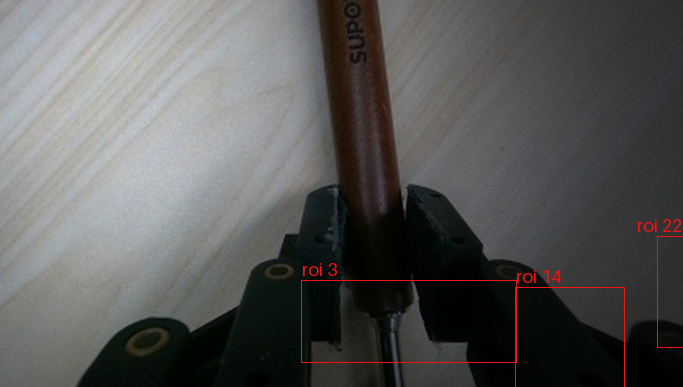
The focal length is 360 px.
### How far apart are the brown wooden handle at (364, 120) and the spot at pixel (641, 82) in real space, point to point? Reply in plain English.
The estimated distance from the spot at pixel (641, 82) to the brown wooden handle at (364, 120) is 103 mm.

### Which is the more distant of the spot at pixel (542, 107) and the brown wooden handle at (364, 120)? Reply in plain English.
When the spot at pixel (542, 107) and the brown wooden handle at (364, 120) are compared by camera distance, the farther is the spot at pixel (542, 107).

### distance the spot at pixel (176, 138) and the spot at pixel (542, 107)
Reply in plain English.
The Euclidean distance from the spot at pixel (176, 138) to the spot at pixel (542, 107) measures 120 mm.

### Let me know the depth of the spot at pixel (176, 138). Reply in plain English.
The spot at pixel (176, 138) has a depth from the camera of 112 mm.

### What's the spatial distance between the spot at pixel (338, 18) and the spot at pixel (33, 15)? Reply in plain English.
distance from the spot at pixel (338, 18) to the spot at pixel (33, 15) is roughly 98 mm

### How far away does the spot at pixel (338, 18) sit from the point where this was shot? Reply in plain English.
The distance from the camera to the spot at pixel (338, 18) is 88 mm.

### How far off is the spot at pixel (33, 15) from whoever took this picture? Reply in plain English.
In this image, the depth of the spot at pixel (33, 15) is roughly 110 mm.

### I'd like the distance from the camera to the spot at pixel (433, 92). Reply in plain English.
Relative to the camera, the spot at pixel (433, 92) sits at a depth of 116 mm.

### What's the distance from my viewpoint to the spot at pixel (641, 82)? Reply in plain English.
From the lens, the spot at pixel (641, 82) is about 119 mm away.

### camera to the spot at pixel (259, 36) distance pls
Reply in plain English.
From where the picture was taken, the spot at pixel (259, 36) is about 114 mm away.

